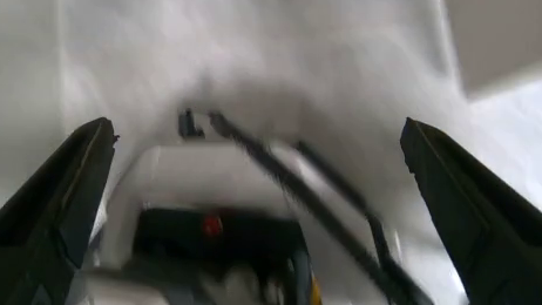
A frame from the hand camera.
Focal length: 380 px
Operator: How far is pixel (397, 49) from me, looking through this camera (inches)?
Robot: 27.1 inches.
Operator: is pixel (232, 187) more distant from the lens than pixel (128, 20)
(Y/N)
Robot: N.
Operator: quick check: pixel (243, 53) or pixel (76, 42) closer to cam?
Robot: Pixel (243, 53).
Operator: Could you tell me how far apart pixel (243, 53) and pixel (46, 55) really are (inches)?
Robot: 19.6 inches.
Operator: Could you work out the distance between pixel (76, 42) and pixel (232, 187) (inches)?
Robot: 26.7 inches.
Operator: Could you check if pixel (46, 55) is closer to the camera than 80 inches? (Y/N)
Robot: Y.
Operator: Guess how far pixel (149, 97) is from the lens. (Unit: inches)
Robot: 34.7 inches.
